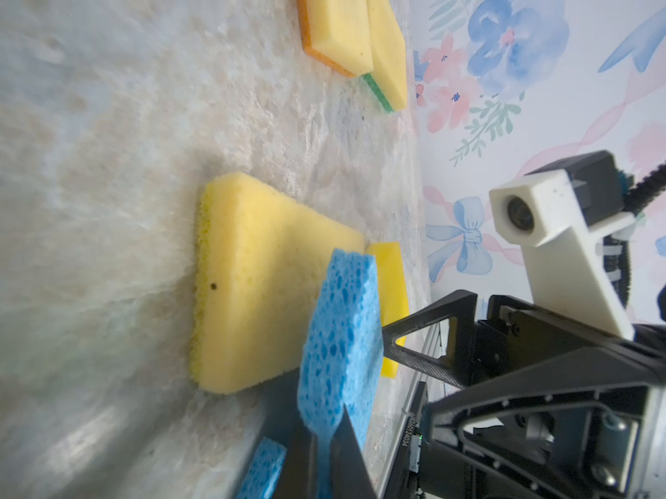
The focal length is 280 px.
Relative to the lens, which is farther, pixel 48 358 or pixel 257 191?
pixel 257 191

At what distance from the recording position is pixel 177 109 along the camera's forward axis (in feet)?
0.321

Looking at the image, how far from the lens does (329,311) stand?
0.304 feet

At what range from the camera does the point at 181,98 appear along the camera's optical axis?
0.327ft

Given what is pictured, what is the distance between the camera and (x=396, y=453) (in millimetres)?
310

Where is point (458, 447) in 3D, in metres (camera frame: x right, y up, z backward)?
(0.053, -0.079, -0.119)

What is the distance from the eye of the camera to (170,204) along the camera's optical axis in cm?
9.4

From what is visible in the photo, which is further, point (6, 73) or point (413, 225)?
point (413, 225)

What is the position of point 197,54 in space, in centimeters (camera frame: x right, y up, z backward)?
(-5.2, 7.0, -10.7)

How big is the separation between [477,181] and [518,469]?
0.499 m

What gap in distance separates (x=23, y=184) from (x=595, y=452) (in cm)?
20.9

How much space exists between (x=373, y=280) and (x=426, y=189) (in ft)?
1.681

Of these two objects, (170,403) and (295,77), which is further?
(295,77)

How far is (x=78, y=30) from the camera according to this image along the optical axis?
0.074 metres

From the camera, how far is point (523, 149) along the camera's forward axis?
19.33 inches

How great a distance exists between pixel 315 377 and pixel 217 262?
4.8 cm

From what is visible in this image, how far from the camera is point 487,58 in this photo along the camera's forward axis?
0.490 m
